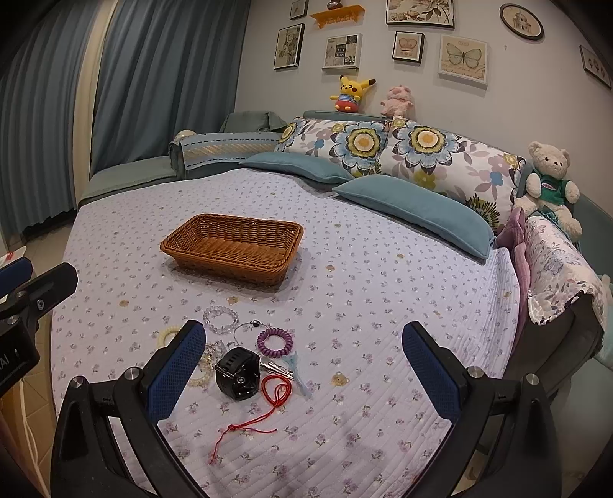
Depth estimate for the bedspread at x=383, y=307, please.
41.7 cm
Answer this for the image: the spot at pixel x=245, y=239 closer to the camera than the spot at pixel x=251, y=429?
no
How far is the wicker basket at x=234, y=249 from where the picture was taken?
53.6 cm
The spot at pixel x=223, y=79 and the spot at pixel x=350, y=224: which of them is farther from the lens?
the spot at pixel x=223, y=79
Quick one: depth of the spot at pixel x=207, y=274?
46.1 cm
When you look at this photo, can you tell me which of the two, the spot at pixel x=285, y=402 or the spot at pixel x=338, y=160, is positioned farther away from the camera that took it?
the spot at pixel x=338, y=160
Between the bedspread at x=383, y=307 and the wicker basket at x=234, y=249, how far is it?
35.3 cm
